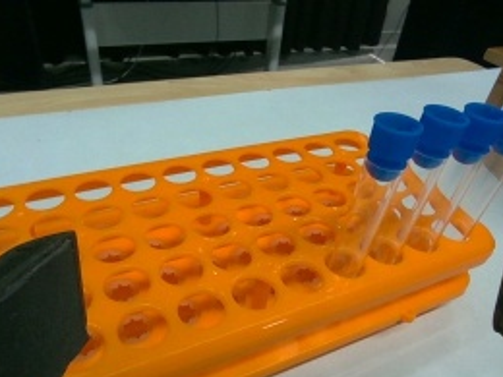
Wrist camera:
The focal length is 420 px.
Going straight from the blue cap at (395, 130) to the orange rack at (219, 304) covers 9.0 cm.
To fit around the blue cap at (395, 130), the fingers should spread 1.4 cm.
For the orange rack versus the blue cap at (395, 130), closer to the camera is the blue cap.
